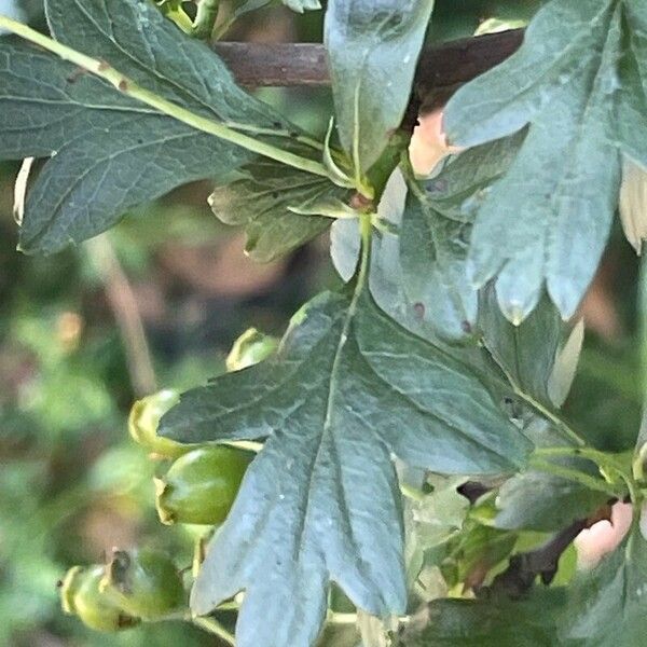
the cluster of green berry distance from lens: 19.5 centimetres
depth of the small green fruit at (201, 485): 19.3 centimetres
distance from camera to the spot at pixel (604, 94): 16.4 centimetres
